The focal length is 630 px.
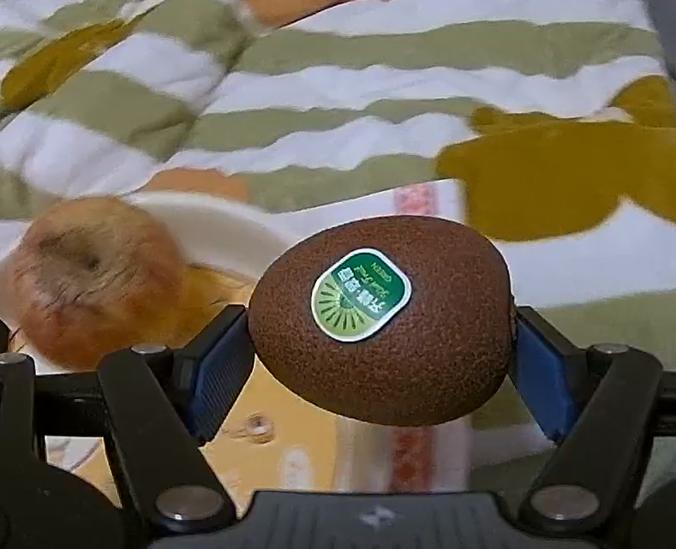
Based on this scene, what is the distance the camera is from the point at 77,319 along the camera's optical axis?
8.24 inches

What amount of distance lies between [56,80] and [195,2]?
7.33 inches

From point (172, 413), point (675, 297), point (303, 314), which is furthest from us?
point (675, 297)

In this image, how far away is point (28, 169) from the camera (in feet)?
1.830

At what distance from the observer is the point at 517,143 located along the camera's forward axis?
449 mm

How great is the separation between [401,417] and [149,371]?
53 mm

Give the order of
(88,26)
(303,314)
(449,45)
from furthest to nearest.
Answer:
(88,26), (449,45), (303,314)

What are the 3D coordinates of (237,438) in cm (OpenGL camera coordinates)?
(-3.8, -6.3, -23.8)

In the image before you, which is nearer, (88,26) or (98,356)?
(98,356)

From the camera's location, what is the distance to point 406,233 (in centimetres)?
13.1

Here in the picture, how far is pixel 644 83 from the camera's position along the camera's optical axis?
51.1cm

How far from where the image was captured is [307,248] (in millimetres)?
135

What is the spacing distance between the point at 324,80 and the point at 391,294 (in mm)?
568

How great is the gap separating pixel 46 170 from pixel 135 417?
552 mm

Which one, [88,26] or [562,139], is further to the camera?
[88,26]

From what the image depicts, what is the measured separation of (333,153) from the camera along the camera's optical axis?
517mm

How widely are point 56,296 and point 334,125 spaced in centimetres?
40.4

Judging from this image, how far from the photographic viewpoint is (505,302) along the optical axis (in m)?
0.127

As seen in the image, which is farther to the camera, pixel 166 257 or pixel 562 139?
pixel 562 139

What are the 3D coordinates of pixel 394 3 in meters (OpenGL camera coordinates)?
(0.065, 0.315, -0.700)

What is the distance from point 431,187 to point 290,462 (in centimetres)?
15.3

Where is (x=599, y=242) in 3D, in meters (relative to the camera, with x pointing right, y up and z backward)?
(0.162, 0.016, -0.376)

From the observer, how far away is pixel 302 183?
49.8 cm
